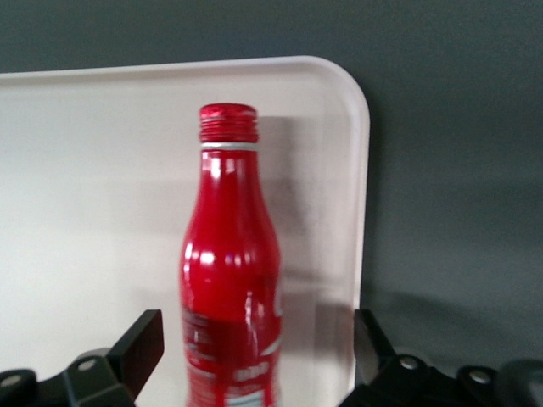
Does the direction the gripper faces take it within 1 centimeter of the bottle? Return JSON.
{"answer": false}

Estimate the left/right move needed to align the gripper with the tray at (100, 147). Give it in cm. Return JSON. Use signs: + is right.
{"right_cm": -10.7}

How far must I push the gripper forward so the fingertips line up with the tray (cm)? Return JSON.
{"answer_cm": 7.1}

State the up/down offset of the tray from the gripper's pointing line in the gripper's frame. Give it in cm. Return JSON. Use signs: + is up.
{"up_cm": 8.2}

